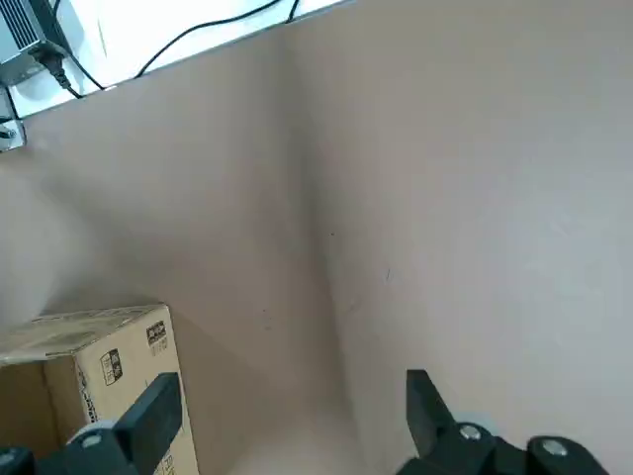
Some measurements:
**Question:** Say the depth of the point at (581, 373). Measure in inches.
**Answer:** About 20.8 in.

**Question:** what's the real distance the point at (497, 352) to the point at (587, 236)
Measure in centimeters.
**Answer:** 20.0 cm or so.

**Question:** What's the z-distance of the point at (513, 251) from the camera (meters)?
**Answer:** I'd estimate 0.526 m.

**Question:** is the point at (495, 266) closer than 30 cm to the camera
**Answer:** no

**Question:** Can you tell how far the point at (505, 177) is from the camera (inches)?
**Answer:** I'd estimate 20.4 in.

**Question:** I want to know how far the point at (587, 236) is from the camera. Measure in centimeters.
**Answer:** Around 51.2 cm.

